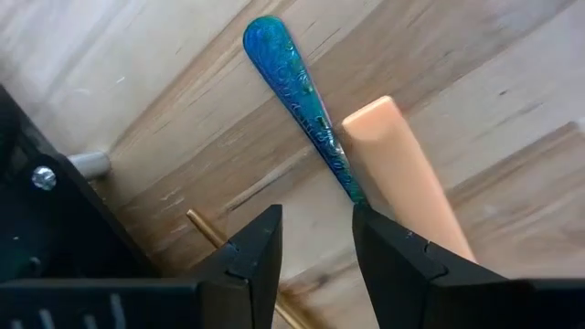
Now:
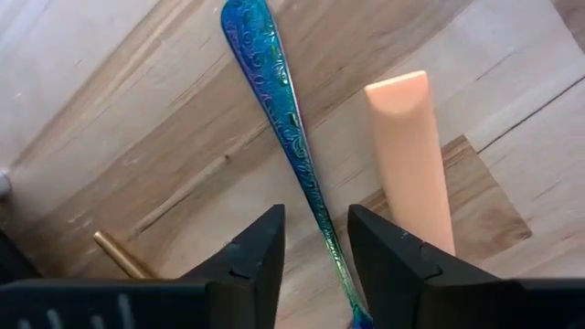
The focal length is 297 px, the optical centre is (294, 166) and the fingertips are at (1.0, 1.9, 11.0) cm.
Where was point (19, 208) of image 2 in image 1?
[117, 186]
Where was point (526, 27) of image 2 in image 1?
out of view
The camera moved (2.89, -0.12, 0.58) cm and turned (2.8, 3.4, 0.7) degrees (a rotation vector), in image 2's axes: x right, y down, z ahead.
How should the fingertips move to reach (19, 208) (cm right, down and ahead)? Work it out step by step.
Same point in image 1: (117, 186)
Lens distortion: small
Without the rotation = (117, 186) rotated by (-2.8, -3.4, -0.7) degrees = (92, 204)
Shift in x = 92 − 19 = 73 px
Pixels from centre = 92 − 294 = -202 px
Depth = (focal length × move right − pixels from centre × move ahead) / shift = (297 × 2.89 − (-202) × 0.58) / 73 = (858.33 − (-117.16)) / 73 = 975.49 / 73 = 13.4 cm
Right of the camera ≈ -12.6 cm
Down from the camera ≈ 1.9 cm
Offset = (right, down, depth) − fingertips = (-12.6, 1.9, 13.4) − (1.0, 1.9, 11.0) = (-13.6, 0.0, 2.4) cm
Is that point where the fingertips would close? no
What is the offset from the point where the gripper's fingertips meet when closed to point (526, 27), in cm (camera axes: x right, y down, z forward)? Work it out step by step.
Same point in image 1: out of view, so can't triangulate
Depth by eye ≈ 9.3 cm
Right of the camera = (x − centre x) × depth / focal length = (526 − 294) × 9.3 / 297 = 7.3 cm
Down from the camera = (y − centre y) × depth / focal length = (27 − 166) × 9.3 / 297 = -4.4 cm
Offset = (right, down, depth) − fingertips = (7.3, -4.4, 9.3) − (1.0, 1.9, 11.0) = (6.3, -6.3, -1.7) cm
Is that point where the fingertips would close? no
